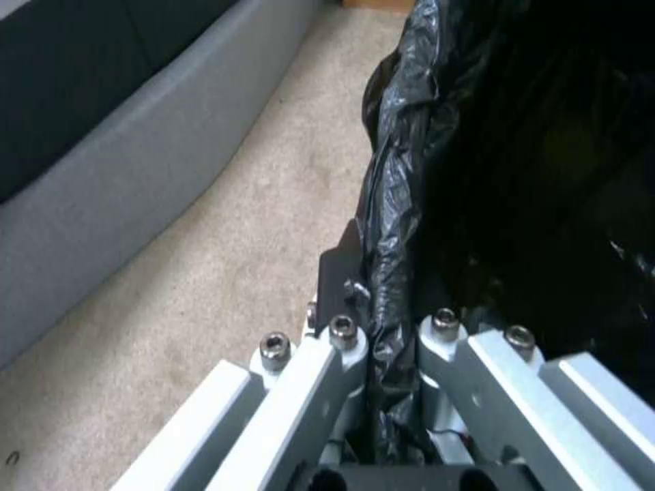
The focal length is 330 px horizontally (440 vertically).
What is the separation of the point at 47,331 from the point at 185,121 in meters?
0.340

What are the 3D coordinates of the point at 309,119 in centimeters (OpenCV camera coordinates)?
(-4.2, -21.8, 75.5)

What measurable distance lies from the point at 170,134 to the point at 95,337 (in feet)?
0.891

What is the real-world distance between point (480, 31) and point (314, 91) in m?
0.738

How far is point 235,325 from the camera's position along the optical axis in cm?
48.9

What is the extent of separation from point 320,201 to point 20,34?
0.424 meters

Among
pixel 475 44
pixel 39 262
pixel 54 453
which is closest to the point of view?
pixel 475 44

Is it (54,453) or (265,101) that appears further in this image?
(265,101)

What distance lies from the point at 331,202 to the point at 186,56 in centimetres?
31.4

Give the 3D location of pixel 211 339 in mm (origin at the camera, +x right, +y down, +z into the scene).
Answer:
(-168, 99, 482)

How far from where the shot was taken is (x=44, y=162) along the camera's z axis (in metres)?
0.436

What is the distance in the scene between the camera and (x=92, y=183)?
0.493 m

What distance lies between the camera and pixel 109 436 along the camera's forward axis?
1.397 ft

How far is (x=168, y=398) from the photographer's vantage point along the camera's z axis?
0.441m

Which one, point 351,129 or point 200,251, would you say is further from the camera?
point 351,129

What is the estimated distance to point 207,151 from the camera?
0.643 metres

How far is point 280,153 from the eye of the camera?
0.701 metres

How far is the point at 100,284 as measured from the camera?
0.571 metres

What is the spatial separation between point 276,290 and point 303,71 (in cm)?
54.0

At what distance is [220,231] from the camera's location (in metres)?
0.602

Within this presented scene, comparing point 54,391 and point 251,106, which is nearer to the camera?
point 54,391

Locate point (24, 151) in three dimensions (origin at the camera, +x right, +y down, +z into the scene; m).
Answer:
(-0.381, -0.091, 0.414)

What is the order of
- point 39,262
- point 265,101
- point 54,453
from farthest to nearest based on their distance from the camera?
1. point 265,101
2. point 39,262
3. point 54,453
